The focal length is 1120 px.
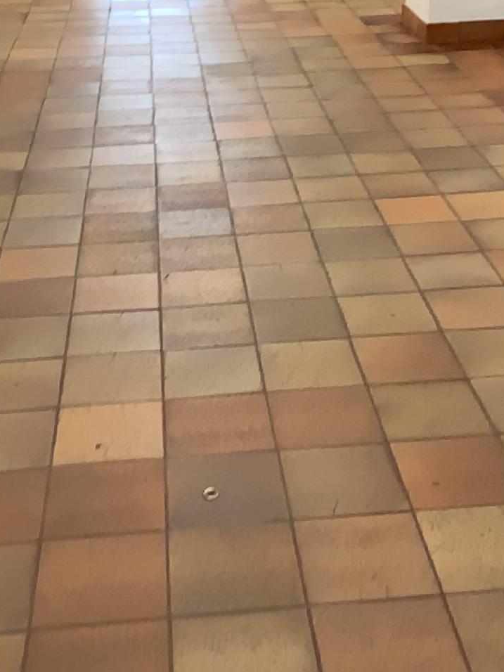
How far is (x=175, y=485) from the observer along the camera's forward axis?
2474 millimetres

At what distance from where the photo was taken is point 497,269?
11.1 feet

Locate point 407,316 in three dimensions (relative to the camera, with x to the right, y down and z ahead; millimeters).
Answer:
(433, -55, 3138)

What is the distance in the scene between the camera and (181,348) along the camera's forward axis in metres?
3.00

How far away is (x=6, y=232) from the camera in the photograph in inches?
146

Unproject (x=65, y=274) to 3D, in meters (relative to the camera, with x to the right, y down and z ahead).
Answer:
(-0.57, -0.19, 3.42)

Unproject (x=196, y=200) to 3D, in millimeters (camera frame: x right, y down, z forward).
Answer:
(-195, -475, 3925)

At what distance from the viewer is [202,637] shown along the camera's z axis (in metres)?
2.08

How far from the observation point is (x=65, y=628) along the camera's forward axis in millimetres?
2105

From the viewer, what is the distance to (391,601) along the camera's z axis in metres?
2.15

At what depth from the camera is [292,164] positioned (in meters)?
4.23

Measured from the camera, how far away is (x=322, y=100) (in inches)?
193
